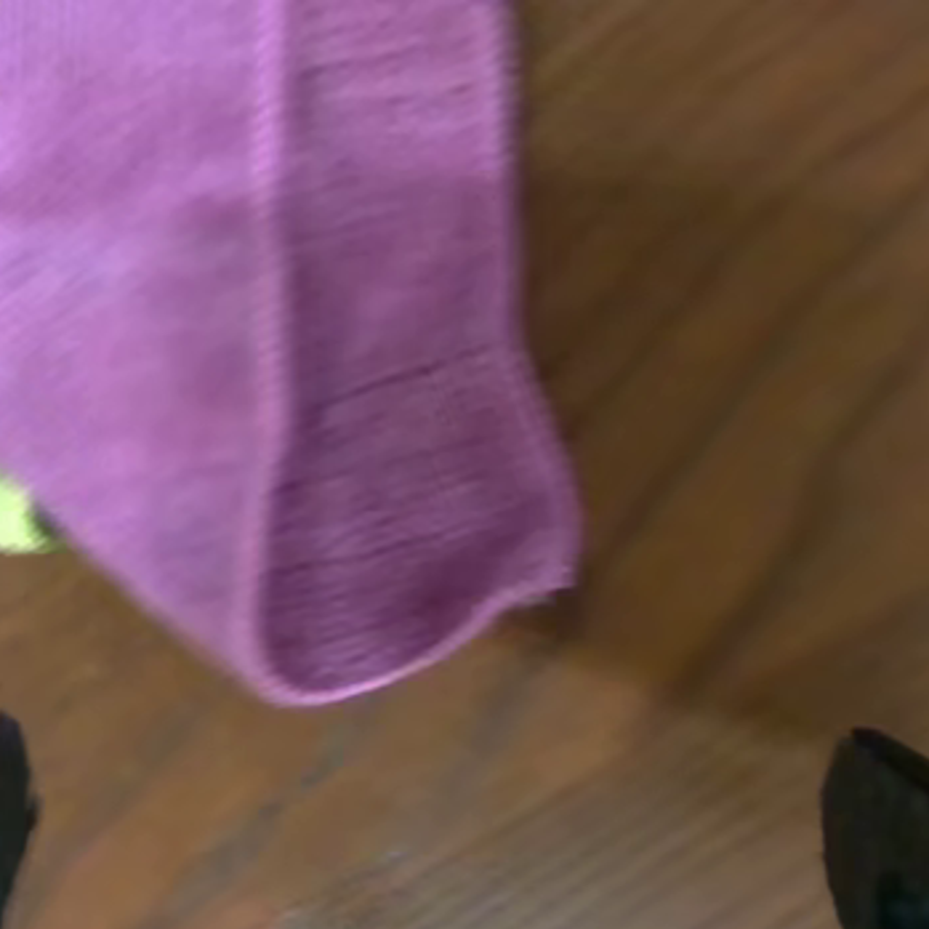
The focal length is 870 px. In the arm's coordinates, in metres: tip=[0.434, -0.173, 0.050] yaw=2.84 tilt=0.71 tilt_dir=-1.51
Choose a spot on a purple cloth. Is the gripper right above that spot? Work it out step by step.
Purple cloth: at (137, 211)
Going straight down, the gripper lands at: (522, 750)
Offset right in the image ≈ -0.058 m
Offset up in the image ≈ 0.091 m
Image right, in the arm's axes = (cos(yaw), sin(yaw)) = (cos(2.84), sin(2.84)) = (-0.955, 0.297)
Image up, in the arm's axes = (-sin(yaw), cos(yaw)) = (-0.297, -0.955)
Move = offset right × image right + offset up × image up = -0.058 × (-0.955, 0.297) + 0.091 × (-0.297, -0.955) = (0.028, -0.104) m
Target = tip + move = (0.434, -0.173) + (0.028, -0.104) = (0.462, -0.277) m
Distance to move = √(0.028² + (-0.104)²) = 0.108 m
Lined up (within 0.02 m)? 0.108 ≥ 0.02, so no
